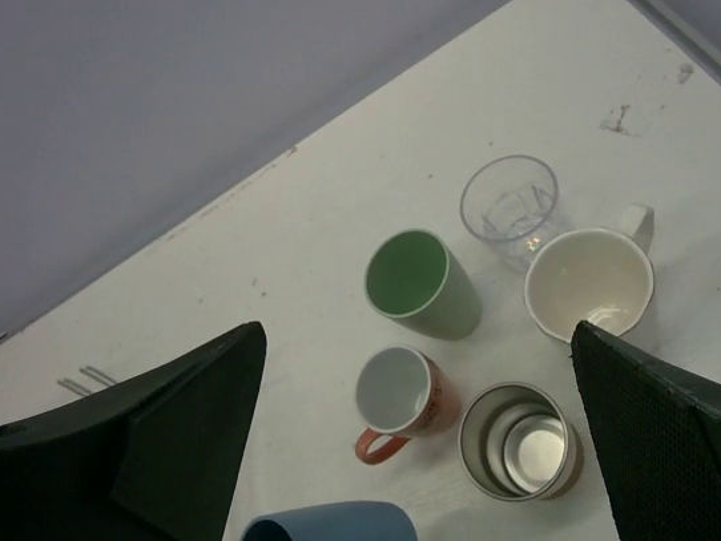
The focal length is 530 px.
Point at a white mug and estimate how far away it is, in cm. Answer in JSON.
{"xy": [588, 283], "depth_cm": 38.3}
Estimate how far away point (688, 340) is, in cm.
40.5
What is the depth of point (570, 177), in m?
0.52
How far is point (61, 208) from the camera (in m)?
0.74
